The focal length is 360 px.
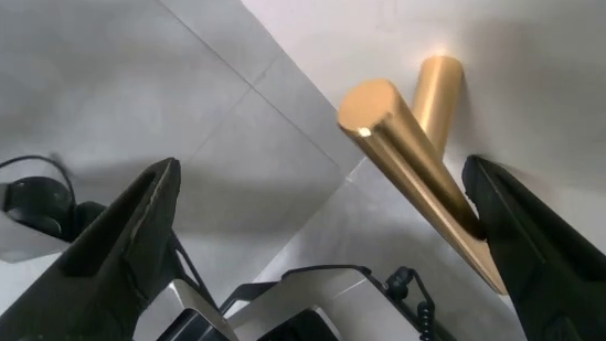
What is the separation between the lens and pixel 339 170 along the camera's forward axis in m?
0.87

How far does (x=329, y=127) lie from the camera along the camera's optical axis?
779mm

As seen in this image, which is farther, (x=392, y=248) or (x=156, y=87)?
(x=392, y=248)

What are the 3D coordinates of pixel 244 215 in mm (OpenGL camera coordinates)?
(-134, -104, -824)

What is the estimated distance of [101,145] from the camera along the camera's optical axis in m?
0.60

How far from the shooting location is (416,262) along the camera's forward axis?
78.4 cm

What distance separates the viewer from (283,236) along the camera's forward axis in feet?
3.01

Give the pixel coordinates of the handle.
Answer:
[417, 180]

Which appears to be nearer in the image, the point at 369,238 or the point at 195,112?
the point at 195,112

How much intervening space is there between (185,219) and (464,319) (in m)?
0.59

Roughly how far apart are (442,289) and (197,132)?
0.57m

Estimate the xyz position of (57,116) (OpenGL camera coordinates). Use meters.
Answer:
(-0.385, 0.085, -0.557)

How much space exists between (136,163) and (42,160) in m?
0.14

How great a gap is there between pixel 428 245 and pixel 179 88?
59.8cm

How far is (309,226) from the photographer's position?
3.087ft

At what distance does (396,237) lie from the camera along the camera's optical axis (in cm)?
84.1

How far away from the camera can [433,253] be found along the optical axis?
30.60 inches
